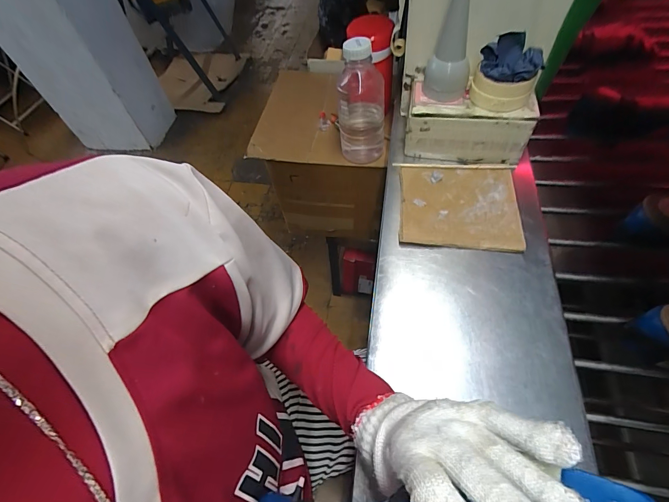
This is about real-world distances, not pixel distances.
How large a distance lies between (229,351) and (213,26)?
2756 mm

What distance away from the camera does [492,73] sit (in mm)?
505

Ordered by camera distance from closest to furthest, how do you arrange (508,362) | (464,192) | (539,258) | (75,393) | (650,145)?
(75,393), (508,362), (539,258), (464,192), (650,145)

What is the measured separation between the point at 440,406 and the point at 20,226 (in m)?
0.26

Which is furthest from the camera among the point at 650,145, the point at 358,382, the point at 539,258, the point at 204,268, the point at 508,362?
the point at 650,145

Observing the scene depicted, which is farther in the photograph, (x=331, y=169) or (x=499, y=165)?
(x=331, y=169)

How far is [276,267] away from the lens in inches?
13.23

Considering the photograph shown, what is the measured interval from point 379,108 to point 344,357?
0.53 meters

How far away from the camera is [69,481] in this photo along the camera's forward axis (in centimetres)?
14.2

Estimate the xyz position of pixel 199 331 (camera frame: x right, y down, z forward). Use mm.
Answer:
(-85, 51, 216)

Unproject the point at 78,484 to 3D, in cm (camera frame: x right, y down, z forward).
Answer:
(-10.8, 9.8, 14.5)

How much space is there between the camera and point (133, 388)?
0.17 meters

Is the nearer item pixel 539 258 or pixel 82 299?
pixel 82 299

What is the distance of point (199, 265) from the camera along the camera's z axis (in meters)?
0.21

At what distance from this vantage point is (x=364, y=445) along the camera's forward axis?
10.96 inches

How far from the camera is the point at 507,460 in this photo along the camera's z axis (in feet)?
0.64

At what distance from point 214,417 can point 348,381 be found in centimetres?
14.6

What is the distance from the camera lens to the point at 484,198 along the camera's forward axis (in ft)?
1.76

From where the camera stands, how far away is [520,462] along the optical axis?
193 millimetres

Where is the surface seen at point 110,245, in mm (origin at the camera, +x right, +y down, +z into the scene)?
(-113, -3, 173)

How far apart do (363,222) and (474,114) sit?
1.412 feet

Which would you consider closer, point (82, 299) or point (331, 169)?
point (82, 299)

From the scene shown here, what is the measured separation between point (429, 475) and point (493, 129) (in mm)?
511
